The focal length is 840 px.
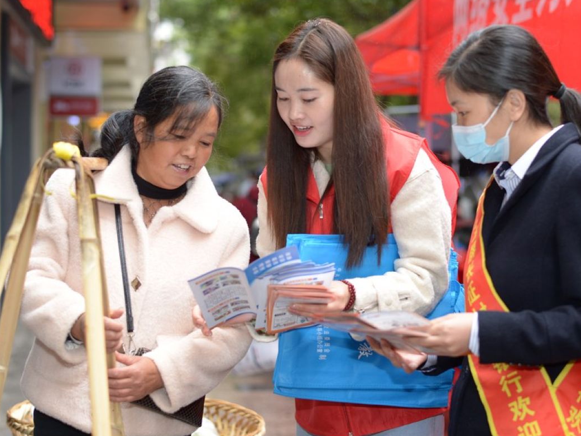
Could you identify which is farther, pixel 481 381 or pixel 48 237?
pixel 48 237

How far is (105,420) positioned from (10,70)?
853 cm

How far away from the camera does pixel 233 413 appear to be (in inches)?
125

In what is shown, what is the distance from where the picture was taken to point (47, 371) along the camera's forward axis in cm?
250

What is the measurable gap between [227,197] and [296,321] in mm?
19313

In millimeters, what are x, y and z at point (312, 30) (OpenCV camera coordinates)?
(68, -573, 2563)

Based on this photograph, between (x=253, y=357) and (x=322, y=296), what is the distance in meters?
2.81

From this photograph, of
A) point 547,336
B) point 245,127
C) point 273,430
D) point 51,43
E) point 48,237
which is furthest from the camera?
point 245,127

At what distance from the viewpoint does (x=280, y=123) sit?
2.71 m

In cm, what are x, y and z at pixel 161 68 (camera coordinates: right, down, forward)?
(-41, -47, 268)

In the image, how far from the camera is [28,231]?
203cm

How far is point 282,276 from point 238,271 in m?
0.12

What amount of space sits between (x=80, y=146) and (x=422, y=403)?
138cm

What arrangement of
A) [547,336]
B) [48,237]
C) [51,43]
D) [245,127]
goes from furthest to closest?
[245,127], [51,43], [48,237], [547,336]

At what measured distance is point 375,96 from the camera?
9.16ft

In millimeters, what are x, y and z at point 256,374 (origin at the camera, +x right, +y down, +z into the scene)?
(-310, 1428, 7654)

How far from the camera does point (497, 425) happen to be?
204 cm

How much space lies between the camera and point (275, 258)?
215 centimetres

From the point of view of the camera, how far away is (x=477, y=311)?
1966 millimetres

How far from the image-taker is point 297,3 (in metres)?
13.2

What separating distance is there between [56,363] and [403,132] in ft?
4.15

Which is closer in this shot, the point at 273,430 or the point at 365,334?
the point at 365,334
